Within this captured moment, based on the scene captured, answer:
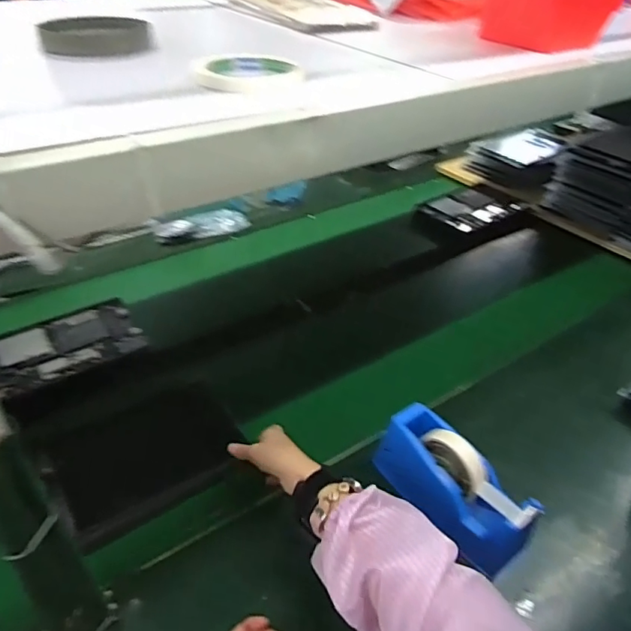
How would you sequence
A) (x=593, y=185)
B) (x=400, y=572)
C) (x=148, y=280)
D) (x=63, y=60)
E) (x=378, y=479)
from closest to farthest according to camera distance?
(x=400, y=572) < (x=63, y=60) < (x=378, y=479) < (x=148, y=280) < (x=593, y=185)

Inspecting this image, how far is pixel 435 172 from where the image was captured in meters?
1.594

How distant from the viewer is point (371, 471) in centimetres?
69.7

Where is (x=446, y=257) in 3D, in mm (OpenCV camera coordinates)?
(305, -133, 1203)

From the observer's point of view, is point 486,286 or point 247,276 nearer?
point 247,276

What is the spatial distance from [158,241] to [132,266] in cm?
8.5

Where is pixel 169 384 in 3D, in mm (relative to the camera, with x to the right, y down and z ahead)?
(-238, 113, 839)

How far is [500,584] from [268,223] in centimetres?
92.9

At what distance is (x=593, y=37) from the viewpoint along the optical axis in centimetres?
67.8

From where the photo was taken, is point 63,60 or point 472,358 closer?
point 63,60

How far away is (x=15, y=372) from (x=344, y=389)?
1.684 feet

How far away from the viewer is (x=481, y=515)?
1.971 ft

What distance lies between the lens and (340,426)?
754 millimetres

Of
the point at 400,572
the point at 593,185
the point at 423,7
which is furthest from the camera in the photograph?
the point at 593,185

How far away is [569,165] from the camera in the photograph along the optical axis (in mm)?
1305

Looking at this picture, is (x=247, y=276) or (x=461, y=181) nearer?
(x=247, y=276)

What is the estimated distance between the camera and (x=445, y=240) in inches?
46.64

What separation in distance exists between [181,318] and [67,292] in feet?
0.966

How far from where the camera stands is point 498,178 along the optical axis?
4.767ft

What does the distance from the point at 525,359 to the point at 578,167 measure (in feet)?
2.105

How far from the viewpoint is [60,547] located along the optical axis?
0.414 meters

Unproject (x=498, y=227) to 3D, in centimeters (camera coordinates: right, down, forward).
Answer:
(45.7, -21.8, 129.6)

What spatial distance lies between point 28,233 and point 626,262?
4.057 ft
